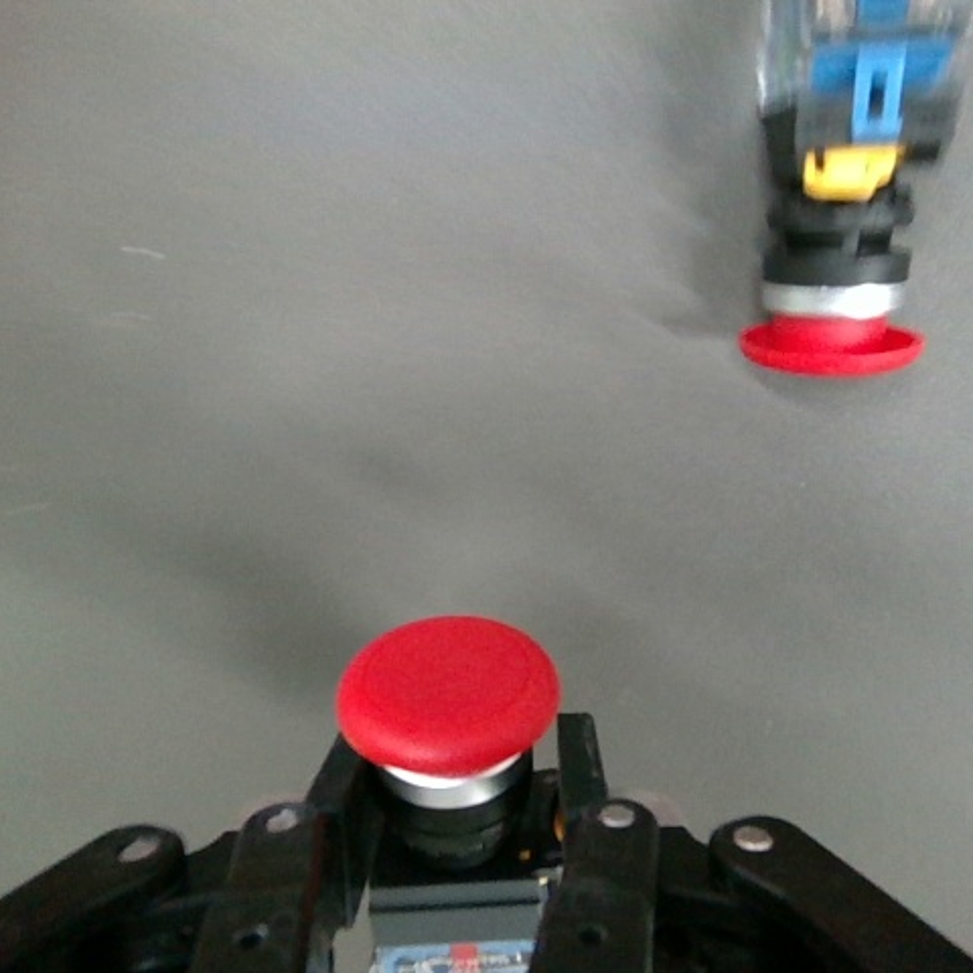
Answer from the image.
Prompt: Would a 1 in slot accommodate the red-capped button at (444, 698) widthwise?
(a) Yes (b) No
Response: b

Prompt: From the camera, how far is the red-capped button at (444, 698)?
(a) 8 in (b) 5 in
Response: b

